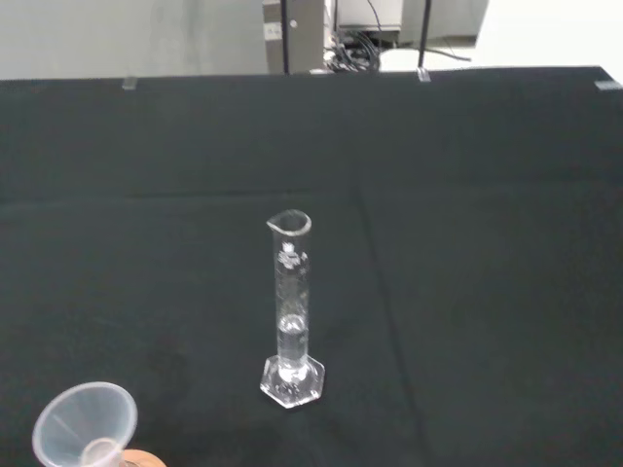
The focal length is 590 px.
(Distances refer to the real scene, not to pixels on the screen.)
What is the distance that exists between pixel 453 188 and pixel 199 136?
14.82 inches

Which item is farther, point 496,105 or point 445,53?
point 445,53

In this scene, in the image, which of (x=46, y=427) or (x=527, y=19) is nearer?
(x=46, y=427)

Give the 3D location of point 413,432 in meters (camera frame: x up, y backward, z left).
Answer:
(-0.175, -0.527, -0.087)

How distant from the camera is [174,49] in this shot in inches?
77.61

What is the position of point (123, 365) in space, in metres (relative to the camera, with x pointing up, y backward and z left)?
(-0.126, -0.574, 0.183)

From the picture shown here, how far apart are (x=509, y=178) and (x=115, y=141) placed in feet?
1.84

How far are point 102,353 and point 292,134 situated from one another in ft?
1.46

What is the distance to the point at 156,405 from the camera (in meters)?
0.54

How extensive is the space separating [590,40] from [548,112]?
34.33 inches

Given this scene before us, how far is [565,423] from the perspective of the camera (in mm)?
537

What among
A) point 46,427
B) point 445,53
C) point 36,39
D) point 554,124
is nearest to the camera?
point 46,427

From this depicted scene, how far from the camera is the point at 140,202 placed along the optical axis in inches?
30.00

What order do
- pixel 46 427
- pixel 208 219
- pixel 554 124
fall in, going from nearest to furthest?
1. pixel 46 427
2. pixel 208 219
3. pixel 554 124

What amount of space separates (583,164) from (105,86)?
0.76m

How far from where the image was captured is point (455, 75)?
3.449ft

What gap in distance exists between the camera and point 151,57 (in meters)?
1.97

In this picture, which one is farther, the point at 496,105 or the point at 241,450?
the point at 496,105

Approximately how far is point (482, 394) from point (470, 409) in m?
0.02

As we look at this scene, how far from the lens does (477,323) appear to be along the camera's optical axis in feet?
2.04

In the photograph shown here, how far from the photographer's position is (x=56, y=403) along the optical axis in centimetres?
39.2

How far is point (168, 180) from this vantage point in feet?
2.62

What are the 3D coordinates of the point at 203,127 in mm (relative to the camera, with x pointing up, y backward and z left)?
(162, -903, 167)
